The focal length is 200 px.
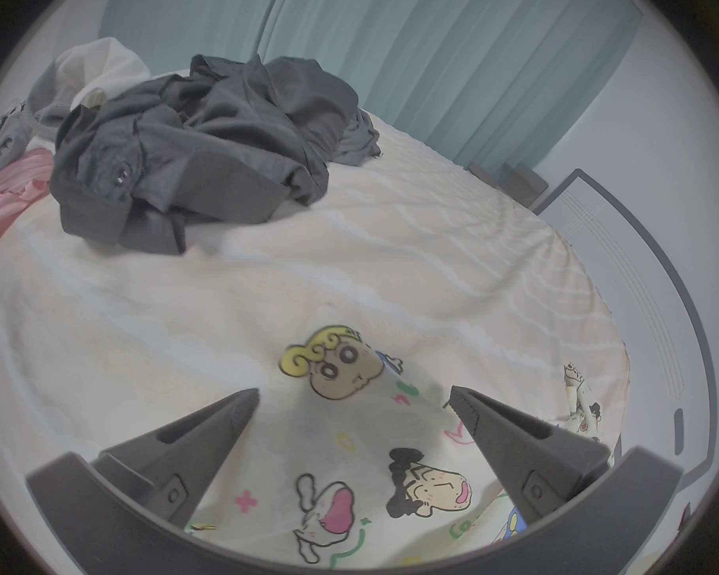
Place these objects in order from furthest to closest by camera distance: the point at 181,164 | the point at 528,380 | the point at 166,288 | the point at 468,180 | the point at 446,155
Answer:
1. the point at 446,155
2. the point at 468,180
3. the point at 528,380
4. the point at 166,288
5. the point at 181,164

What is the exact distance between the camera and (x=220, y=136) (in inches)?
4.61

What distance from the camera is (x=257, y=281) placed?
0.383 ft

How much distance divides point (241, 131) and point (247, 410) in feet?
0.637

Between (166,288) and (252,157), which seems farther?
(252,157)

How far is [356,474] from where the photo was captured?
0.070 metres

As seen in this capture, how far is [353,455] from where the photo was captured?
0.076m

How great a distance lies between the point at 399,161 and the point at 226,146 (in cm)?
39.2

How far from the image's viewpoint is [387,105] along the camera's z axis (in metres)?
0.849

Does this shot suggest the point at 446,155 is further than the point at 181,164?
Yes

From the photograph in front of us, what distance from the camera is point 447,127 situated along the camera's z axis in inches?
35.91

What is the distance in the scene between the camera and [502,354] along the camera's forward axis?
0.571 feet

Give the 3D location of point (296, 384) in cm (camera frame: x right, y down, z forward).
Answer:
(-2.9, 4.4, 8.5)

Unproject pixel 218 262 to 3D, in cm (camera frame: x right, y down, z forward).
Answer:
(-9.1, -1.7, 11.5)

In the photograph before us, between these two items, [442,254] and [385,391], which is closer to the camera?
[385,391]

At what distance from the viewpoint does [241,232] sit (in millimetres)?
133

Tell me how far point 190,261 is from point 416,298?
0.166 meters

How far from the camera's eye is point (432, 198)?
338mm

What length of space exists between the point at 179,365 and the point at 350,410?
8.6 centimetres

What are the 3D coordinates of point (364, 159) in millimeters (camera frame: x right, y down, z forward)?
(10, -226, 325)

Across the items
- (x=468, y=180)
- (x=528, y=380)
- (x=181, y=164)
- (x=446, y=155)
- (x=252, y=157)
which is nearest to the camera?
(x=181, y=164)

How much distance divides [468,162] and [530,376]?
1.398m
